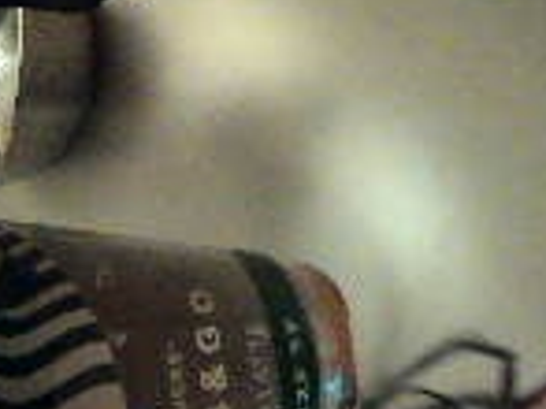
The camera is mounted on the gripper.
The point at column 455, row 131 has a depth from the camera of 5.9 inches.
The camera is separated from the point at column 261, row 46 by 6.2 inches.
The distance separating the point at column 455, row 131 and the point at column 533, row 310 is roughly 7.1 inches.
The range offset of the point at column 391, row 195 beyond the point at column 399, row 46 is 1.1 inches.
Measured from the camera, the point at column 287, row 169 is 6.9 inches away.
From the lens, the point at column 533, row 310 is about 6.9 inches away.
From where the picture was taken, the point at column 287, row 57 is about 6.2 inches away.
